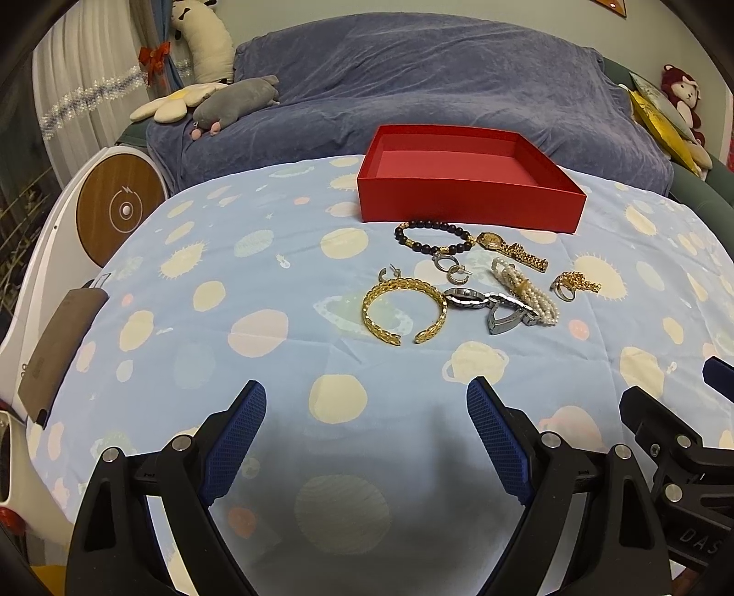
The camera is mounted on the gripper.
Work out how far the spot at column 285, row 277 is from the camera's viewpoint. Tell me briefly.
Answer:
Roughly 23.9 cm from the viewpoint.
Say the depth of the spot at column 259, row 252. Tell me briefly.
Answer:
It's roughly 26.9 cm from the lens.
Is the spot at column 292, row 466 less than 30 cm out from the lens?
Answer:
yes
What's the camera's distance to the spot at column 352, row 421? Tell me briefly.
Answer:
Approximately 15.2 cm.
depth of the spot at column 453, row 544
Tell me briefly.
Answer:
Somewhere near 9.9 cm.
Report the depth difference of the spot at column 375, row 162 with respect to the spot at column 424, row 462. Tell me briefly.
Answer:
The spot at column 375, row 162 sits 22.5 cm further back.
How long would a straight line from the spot at column 352, row 421 to the spot at column 375, row 162 be? Tell me briefly.
Answer:
It comes to 33.7 cm.
